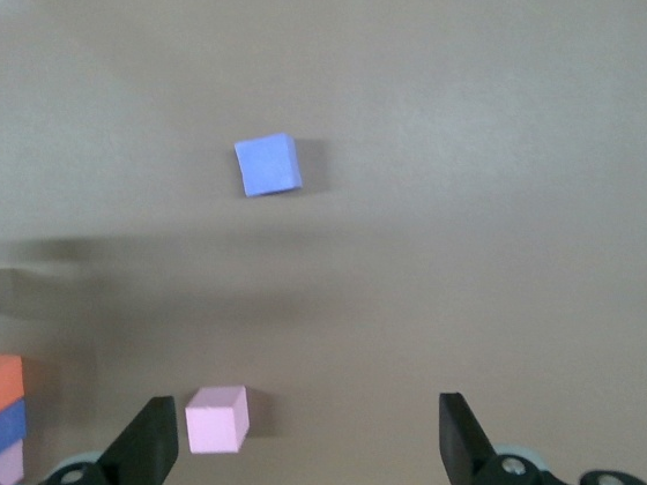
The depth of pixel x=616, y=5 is 49.3 centimeters.
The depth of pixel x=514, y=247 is 54.5 centimeters.
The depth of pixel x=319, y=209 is 56.5 centimeters.
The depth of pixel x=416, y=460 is 59.8 centimeters.
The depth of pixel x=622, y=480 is 9.3 centimeters.
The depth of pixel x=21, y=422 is 64.4 centimeters.
